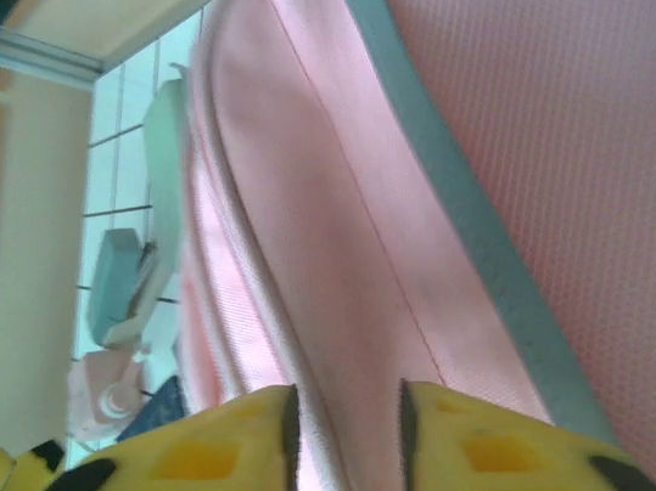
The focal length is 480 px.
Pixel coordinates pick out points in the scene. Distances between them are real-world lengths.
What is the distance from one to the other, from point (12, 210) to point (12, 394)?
251 millimetres

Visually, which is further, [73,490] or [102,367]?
[102,367]

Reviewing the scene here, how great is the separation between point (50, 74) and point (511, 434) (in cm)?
79.4

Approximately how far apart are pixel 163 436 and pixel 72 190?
0.737 meters

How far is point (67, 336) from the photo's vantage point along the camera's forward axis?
70.5cm

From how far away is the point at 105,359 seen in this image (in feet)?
1.702

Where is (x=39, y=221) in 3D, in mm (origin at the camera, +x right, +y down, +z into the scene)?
(-409, -34, 686)

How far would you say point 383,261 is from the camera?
16.6 centimetres

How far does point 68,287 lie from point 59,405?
168 mm

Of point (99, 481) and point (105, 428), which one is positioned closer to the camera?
point (99, 481)

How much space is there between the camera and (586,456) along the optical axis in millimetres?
66

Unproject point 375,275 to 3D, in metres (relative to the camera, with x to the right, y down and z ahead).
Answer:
(0.016, 0.010, 0.165)

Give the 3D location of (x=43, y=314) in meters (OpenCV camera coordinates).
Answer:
(-0.402, 0.097, 0.687)

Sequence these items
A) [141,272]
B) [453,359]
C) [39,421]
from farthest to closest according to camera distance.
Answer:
[39,421] → [141,272] → [453,359]

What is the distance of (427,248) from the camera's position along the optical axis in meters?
0.156

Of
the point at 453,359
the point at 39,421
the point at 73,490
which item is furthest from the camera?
the point at 39,421

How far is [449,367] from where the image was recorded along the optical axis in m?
0.151

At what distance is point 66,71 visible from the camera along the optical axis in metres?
0.696

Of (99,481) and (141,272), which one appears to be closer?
(99,481)

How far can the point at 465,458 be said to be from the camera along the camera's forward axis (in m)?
0.068

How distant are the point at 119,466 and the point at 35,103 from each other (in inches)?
30.28

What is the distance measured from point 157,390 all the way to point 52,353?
1.020ft

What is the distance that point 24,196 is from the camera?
67.7cm
